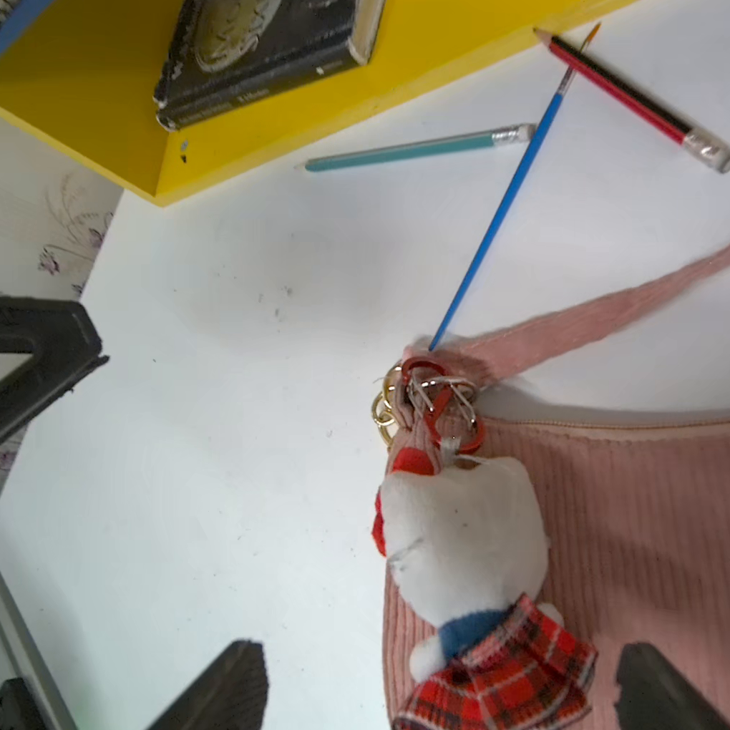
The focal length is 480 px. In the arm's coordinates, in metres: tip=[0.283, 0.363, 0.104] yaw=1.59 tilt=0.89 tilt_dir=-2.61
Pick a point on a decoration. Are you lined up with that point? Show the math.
Decoration: at (462, 539)
Spot straight below the gripper: (517, 634)
Offset right in the picture ≈ -0.016 m
Offset up in the picture ≈ 0.023 m
Picture right, in the arm's axes = (cos(yaw), sin(yaw)) = (cos(1.59), sin(1.59)) = (-0.019, 1.000)
Picture up, in the arm's axes = (-sin(yaw), cos(yaw)) = (-1.000, -0.019)
Move = offset right * picture right + offset up * picture up = -0.016 * (-0.019, 1.000) + 0.023 * (-1.000, -0.019) = (-0.023, -0.016) m
Target = tip + move = (0.283, 0.363) + (-0.023, -0.016) = (0.260, 0.347) m
Length of the move = sqrt((-0.023)^2 + (-0.016)^2) = 0.028 m
Lined up (within 0.02 m)? 0.028 >= 0.02, so no
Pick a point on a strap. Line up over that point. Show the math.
Strap: at (704, 265)
Spot straight below the gripper: (517, 634)
Offset right in the picture ≈ 0.057 m
Offset up in the picture ≈ 0.115 m
Picture right, in the arm's axes = (cos(yaw), sin(yaw)) = (cos(1.59), sin(1.59)) = (-0.019, 1.000)
Picture up, in the arm's axes = (-sin(yaw), cos(yaw)) = (-1.000, -0.019)
Move = offset right * picture right + offset up * picture up = 0.057 * (-0.019, 1.000) + 0.115 * (-1.000, -0.019) = (-0.116, 0.055) m
Target = tip + move = (0.283, 0.363) + (-0.116, 0.055) = (0.167, 0.418) m
Length of the move = sqrt((-0.116)^2 + 0.055^2) = 0.128 m
Already lined up (within 0.02 m)? 0.128 >= 0.02, so no
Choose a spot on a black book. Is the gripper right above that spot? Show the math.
Black book: at (265, 33)
Spot straight below the gripper: (517, 634)
Offset right in the picture ≈ -0.176 m
Offset up in the picture ≈ 0.333 m
Picture right, in the arm's axes = (cos(yaw), sin(yaw)) = (cos(1.59), sin(1.59)) = (-0.019, 1.000)
Picture up, in the arm's axes = (-sin(yaw), cos(yaw)) = (-1.000, -0.019)
Move = offset right * picture right + offset up * picture up = -0.176 * (-0.019, 1.000) + 0.333 * (-1.000, -0.019) = (-0.330, -0.182) m
Target = tip + move = (0.283, 0.363) + (-0.330, -0.182) = (-0.047, 0.181) m
Length of the move = sqrt((-0.330)^2 + (-0.182)^2) = 0.377 m
Lined up (within 0.02 m)? 0.377 >= 0.02, so no
